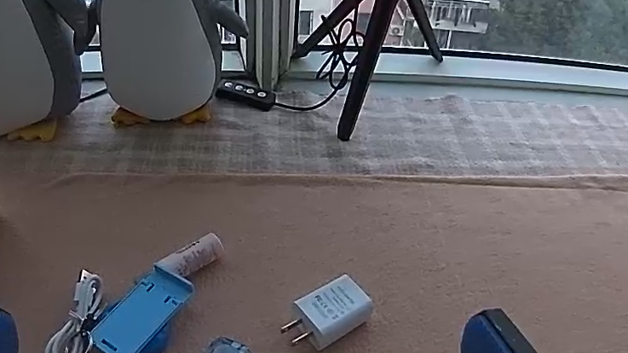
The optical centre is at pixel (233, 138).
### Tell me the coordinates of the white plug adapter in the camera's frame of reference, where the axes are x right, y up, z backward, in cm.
(6.4, -10.3, -34.4)

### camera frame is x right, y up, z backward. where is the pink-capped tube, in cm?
(-3.3, -7.0, -39.2)

